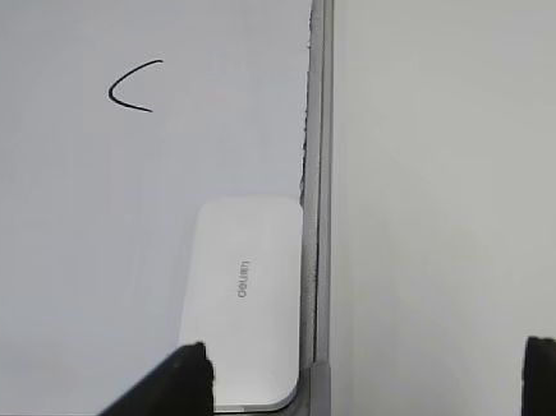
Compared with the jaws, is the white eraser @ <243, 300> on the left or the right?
Left for the white eraser @ <243, 300>.
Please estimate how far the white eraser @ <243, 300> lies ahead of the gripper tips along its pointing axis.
Looks like 8.1in.
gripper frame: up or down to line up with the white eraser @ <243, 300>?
The gripper should go down.
